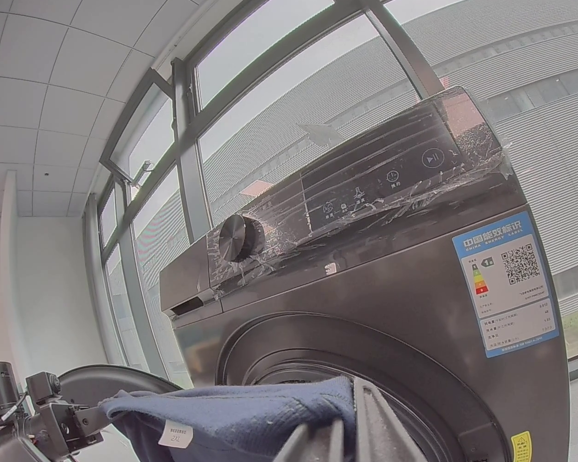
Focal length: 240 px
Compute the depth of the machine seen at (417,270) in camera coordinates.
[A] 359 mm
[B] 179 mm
[B] 179 mm
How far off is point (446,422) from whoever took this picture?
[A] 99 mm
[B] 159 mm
[B] 159 mm
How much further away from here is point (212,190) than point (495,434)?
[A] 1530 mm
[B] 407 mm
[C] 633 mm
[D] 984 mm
[A] 1530 mm
